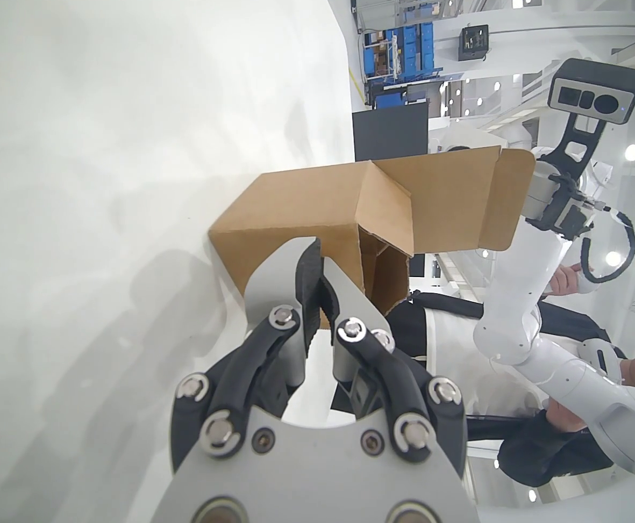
Q: Estimate depth: the carton seen at x=305, y=205. Report lengths in mm. Answer in JSON.
A: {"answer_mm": 138}
Q: Which is farther away in this picture, the spot at x=49, y=110 or the table seen at x=115, y=137? Answer in JSON.
A: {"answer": "table seen at x=115, y=137"}
Q: I'd like the distance from the camera to the spot at x=471, y=93. Report lengths in mm. Answer in JSON.
A: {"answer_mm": 6137}
Q: What is the true 3D distance from the spot at x=137, y=389 to the table seen at x=115, y=137, in mm? Answer in JSON.
A: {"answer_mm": 98}
